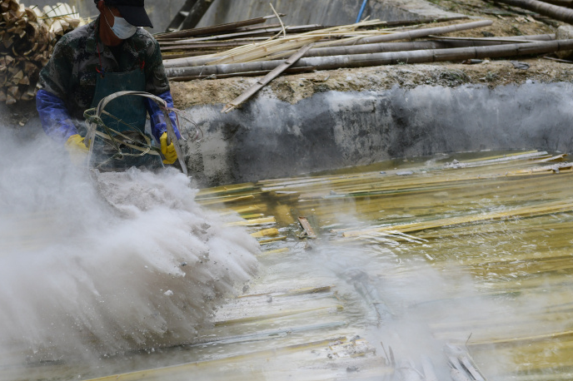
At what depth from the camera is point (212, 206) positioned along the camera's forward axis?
181 inches

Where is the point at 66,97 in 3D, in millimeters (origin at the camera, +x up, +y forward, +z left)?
(569, 3618, 1353)

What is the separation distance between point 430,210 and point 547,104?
1985mm

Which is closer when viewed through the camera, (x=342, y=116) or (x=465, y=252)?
(x=465, y=252)

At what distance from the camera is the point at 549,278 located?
11.7 ft

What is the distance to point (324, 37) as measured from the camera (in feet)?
20.3

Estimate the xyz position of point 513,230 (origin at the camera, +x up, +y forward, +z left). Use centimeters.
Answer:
(-28, 415, -158)

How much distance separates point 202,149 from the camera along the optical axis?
499 centimetres

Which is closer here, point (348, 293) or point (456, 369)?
point (456, 369)

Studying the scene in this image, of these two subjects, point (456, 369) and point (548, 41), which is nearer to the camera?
point (456, 369)

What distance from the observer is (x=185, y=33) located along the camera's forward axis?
6.42 meters

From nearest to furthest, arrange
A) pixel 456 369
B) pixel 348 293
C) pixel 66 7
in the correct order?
1. pixel 456 369
2. pixel 348 293
3. pixel 66 7

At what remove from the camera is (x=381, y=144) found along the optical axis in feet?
17.8

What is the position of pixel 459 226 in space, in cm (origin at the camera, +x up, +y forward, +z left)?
(-26, 423, -123)

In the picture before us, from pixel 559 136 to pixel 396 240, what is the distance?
2482 millimetres

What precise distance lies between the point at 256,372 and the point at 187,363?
14.0 inches

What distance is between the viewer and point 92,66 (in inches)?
139

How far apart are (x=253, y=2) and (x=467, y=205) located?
669cm

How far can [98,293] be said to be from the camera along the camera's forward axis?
300cm

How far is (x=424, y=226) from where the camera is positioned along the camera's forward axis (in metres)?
4.22

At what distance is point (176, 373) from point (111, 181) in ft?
3.60

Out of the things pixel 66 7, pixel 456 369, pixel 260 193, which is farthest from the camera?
pixel 66 7

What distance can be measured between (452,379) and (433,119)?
10.5 ft
